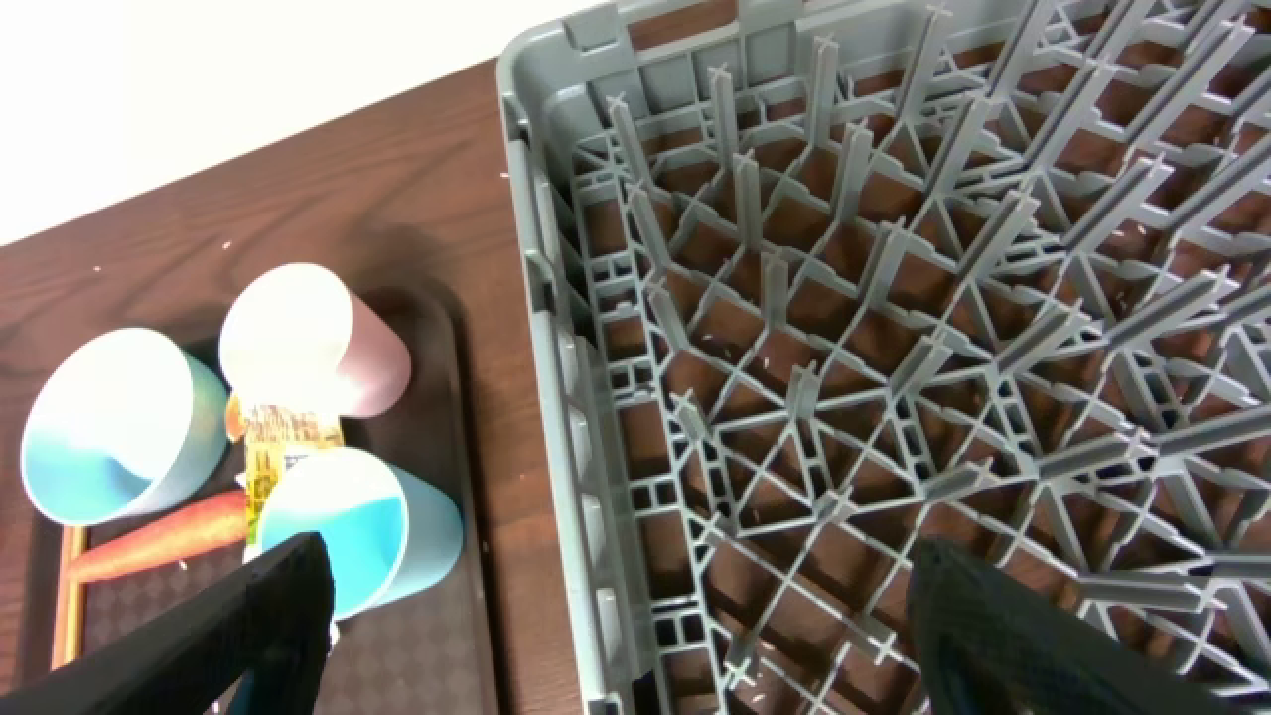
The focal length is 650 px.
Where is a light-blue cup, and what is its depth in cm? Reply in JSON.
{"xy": [126, 439], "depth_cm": 43.0}
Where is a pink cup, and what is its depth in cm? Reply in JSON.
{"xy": [306, 338], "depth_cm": 37.0}
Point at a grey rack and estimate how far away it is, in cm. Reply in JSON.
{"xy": [858, 400], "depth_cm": 32.8}
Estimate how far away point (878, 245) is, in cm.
29.0
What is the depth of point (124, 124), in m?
0.44
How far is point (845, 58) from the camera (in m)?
0.38
